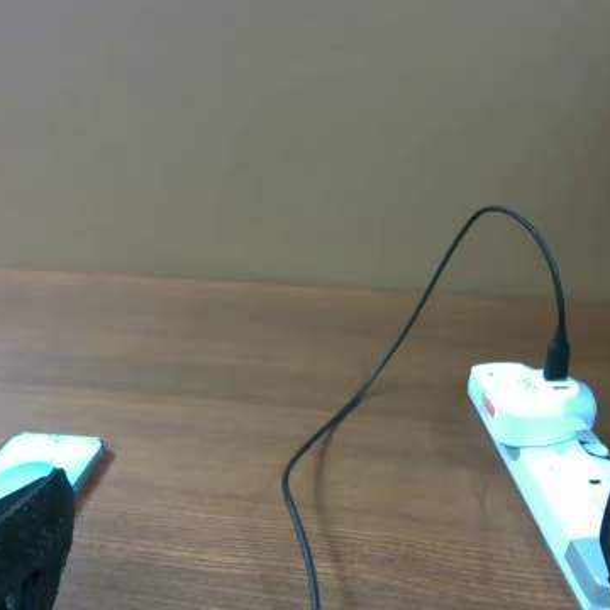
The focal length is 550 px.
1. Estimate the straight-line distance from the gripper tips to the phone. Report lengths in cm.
34.2
